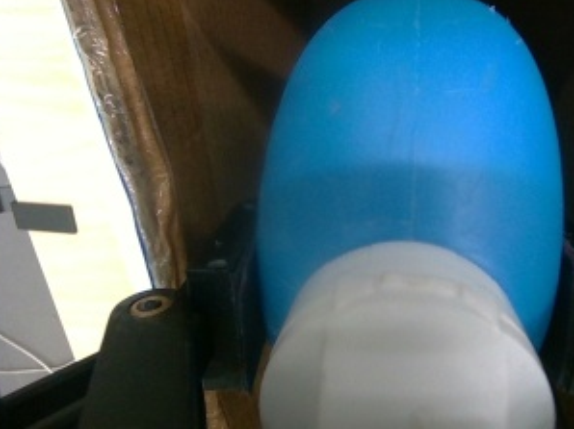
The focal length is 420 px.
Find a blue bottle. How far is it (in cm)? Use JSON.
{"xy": [411, 149], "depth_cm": 7.0}
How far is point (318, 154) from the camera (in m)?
0.074
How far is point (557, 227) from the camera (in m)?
0.079
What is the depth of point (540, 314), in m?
0.078
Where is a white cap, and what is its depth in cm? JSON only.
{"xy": [407, 347], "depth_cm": 5.4}
